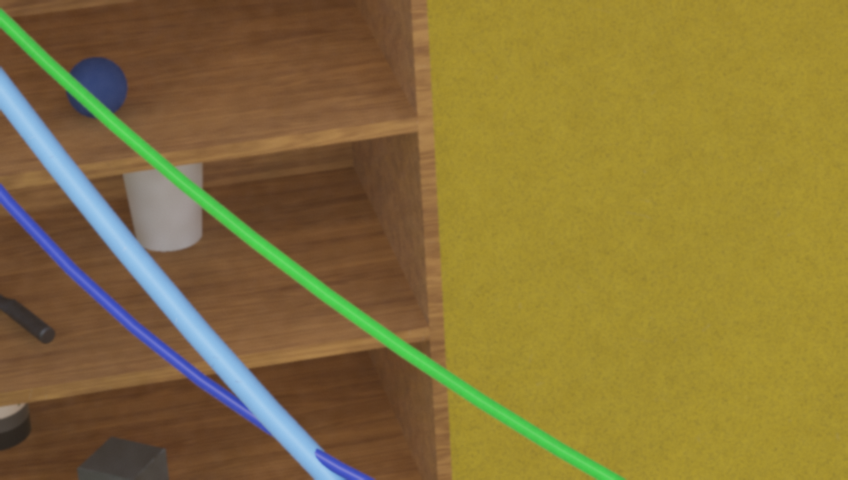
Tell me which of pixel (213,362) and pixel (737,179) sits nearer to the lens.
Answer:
Going with pixel (213,362).
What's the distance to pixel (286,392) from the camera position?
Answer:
Depth: 6.9 ft.
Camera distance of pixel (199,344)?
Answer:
It's 2.2 ft away.
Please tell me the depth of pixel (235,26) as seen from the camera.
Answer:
6.4 ft, roughly.
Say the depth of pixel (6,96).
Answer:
The camera is 2.2 ft from pixel (6,96).
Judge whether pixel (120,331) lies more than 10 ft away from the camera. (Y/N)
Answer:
N
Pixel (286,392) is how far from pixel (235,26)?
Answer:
Approximately 1.0 ft.
